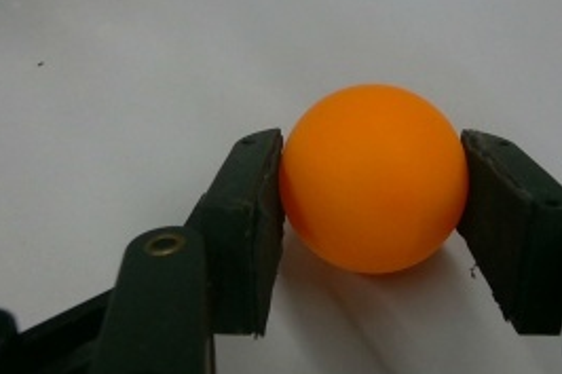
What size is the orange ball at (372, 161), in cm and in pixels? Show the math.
Physical span ≈ 3.2 cm
Edges: (372, 85), (372, 271)
Apparent span = 271 - 85 = 186 px
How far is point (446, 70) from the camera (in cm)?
14.4
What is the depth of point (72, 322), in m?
0.06
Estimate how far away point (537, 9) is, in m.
0.16
